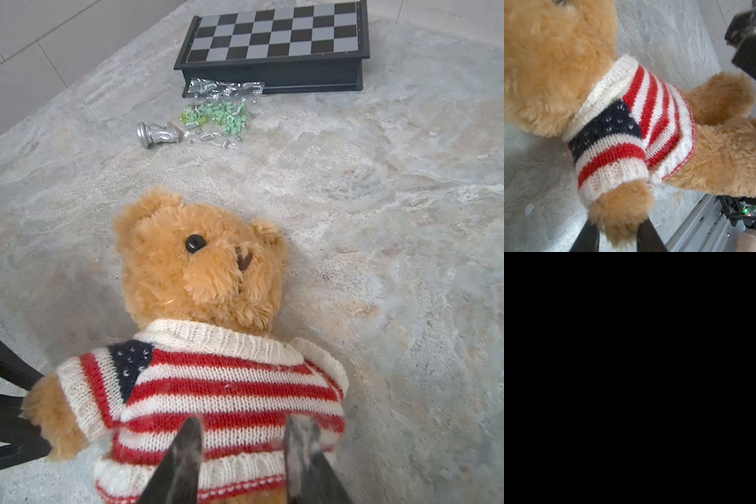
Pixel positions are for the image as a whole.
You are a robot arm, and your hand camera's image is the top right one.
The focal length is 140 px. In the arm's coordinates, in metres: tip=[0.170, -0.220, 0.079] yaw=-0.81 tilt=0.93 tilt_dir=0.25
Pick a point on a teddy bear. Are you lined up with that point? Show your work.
Teddy bear: pixel (520, 65)
Going straight down, the gripper lands at: (578, 203)
Error right in the image ≈ -0.065 m
Error up in the image ≈ 0.071 m
Image right, in the arm's axes = (cos(yaw), sin(yaw)) = (cos(-0.81), sin(-0.81)) = (0.689, -0.724)
Image up, in the arm's axes = (-sin(yaw), cos(yaw)) = (0.724, 0.689)
Move = error right · image right + error up · image up = -0.065 · (0.689, -0.724) + 0.071 · (0.724, 0.689) = (0.007, 0.096) m
Target = tip + move = (0.170, -0.220) + (0.007, 0.096) = (0.177, -0.124) m
Distance to move = √(0.007² + 0.096²) = 0.096 m
Lined up (within 0.02 m)? 0.096 ≥ 0.02, so no
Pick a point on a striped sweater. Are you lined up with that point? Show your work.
Striped sweater: pixel (652, 114)
Going straight down, the gripper lands at: (578, 203)
Error right in the image ≈ 0.017 m
Error up in the image ≈ 0.064 m
Image right, in the arm's axes = (cos(yaw), sin(yaw)) = (cos(-0.81), sin(-0.81)) = (0.689, -0.724)
Image up, in the arm's axes = (-sin(yaw), cos(yaw)) = (0.724, 0.689)
Move = error right · image right + error up · image up = 0.017 · (0.689, -0.724) + 0.064 · (0.724, 0.689) = (0.058, 0.032) m
Target = tip + move = (0.170, -0.220) + (0.058, 0.032) = (0.228, -0.188) m
Distance to move = √(0.058² + 0.032²) = 0.066 m
Lined up (within 0.02 m)? 0.066 ≥ 0.02, so no
